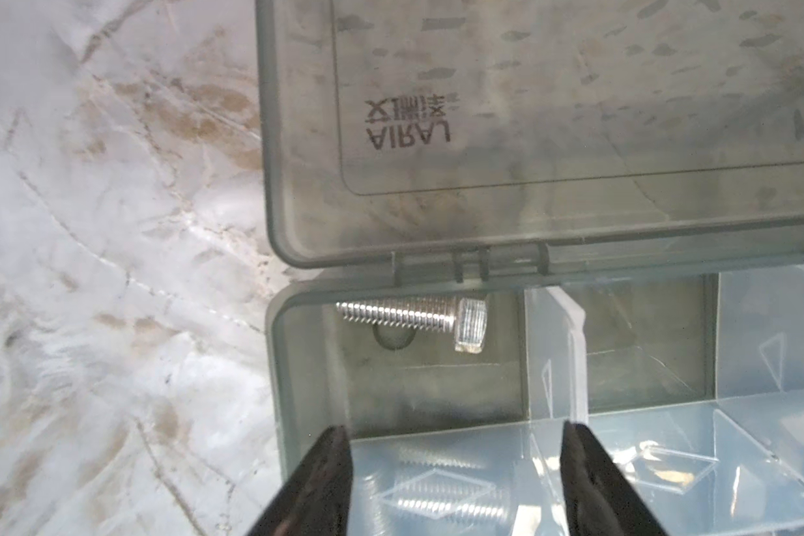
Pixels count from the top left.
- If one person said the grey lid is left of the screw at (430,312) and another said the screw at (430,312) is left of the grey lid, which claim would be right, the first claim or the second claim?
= the second claim
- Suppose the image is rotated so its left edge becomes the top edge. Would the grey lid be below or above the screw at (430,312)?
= below
